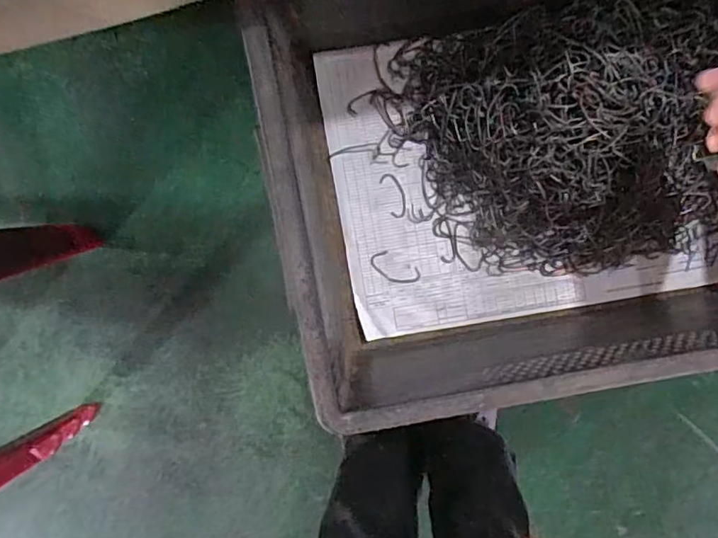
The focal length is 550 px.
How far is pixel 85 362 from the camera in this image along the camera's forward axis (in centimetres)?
95.6

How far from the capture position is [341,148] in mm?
396

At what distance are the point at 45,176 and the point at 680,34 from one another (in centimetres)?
91.8

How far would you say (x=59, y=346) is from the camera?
37.76 inches

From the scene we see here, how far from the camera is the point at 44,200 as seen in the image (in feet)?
3.040

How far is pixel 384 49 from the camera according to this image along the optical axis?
386 mm

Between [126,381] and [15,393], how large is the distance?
190mm

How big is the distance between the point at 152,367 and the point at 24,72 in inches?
19.91

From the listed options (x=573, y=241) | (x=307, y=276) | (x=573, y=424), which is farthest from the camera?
(x=573, y=424)

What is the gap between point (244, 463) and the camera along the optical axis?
0.961 m

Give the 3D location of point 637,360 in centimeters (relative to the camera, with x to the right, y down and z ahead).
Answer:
(15.6, 5.1, 30.0)

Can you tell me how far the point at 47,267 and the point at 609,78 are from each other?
2.956 ft

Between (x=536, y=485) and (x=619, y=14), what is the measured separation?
773mm

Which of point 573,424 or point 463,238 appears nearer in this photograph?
point 463,238

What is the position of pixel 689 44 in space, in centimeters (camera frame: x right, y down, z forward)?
(21.9, -14.9, 35.3)

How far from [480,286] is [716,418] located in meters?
0.757

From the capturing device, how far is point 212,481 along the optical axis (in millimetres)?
961

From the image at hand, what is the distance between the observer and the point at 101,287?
93.2 centimetres

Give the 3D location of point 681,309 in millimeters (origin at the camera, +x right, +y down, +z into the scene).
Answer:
(246, 31, 406)

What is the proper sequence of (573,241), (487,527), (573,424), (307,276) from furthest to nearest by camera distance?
(573,424)
(487,527)
(573,241)
(307,276)

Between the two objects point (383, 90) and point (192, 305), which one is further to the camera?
point (192, 305)

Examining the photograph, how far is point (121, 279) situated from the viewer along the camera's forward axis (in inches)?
36.43
